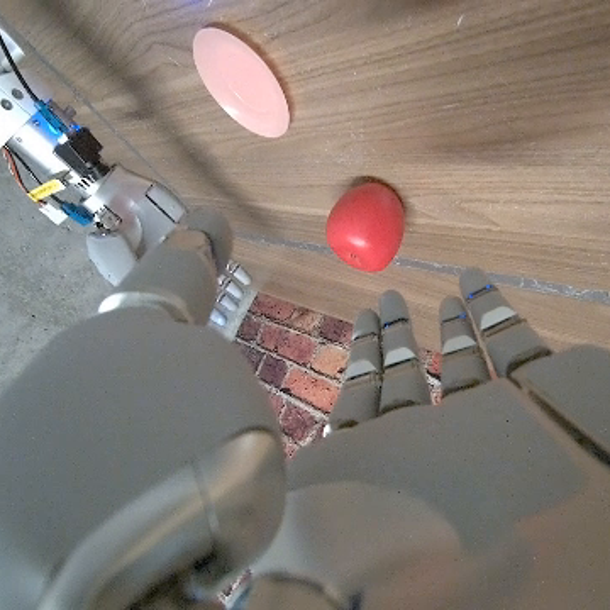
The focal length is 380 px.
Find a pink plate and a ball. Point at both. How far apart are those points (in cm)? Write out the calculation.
Pink plate: pixel (241, 80), depth ≈ 33.6 cm
Ball: pixel (366, 224), depth ≈ 34.2 cm
Gap across the image ≈ 16.2 cm
Depth gap = 34.2 − 33.6 = 0.6 cm
Total distance = √(gap across the image² + depth gap²) = √(16.2² + 0.6²) = 16.2 cm
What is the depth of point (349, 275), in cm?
59.4
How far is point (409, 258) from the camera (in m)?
0.457
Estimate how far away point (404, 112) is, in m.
0.285
